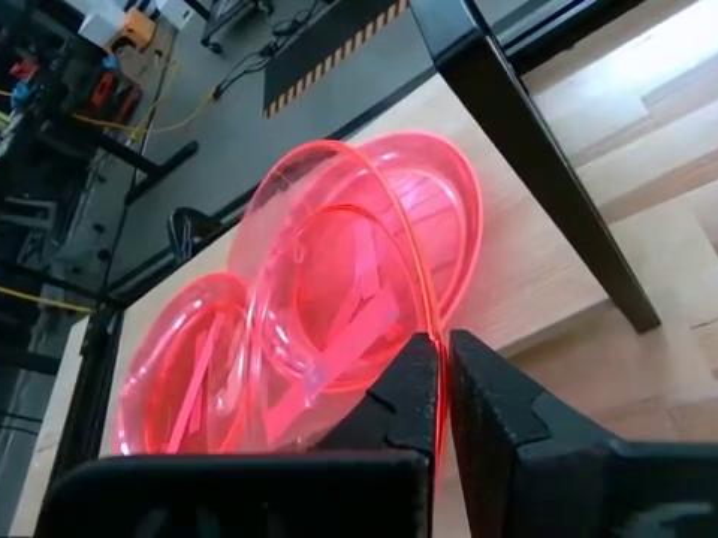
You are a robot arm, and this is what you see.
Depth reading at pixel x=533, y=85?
About 32.3 centimetres
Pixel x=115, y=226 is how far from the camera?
About 352.3 centimetres
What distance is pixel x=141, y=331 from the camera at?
About 43.9 centimetres
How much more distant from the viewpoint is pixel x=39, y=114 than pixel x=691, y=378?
About 226.9 centimetres
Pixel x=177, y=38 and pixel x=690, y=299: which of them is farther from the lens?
Pixel x=177, y=38
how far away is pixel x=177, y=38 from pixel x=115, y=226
About 188.6 centimetres
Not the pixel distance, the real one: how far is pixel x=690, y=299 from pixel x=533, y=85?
About 18.4 centimetres
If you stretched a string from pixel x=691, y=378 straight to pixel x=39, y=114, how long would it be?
About 293.9 centimetres
